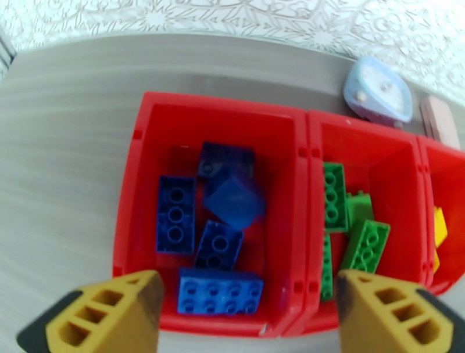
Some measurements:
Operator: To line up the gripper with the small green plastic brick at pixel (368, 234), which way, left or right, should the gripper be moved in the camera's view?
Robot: Right.
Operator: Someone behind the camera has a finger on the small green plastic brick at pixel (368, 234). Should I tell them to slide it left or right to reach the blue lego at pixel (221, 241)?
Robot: Left.
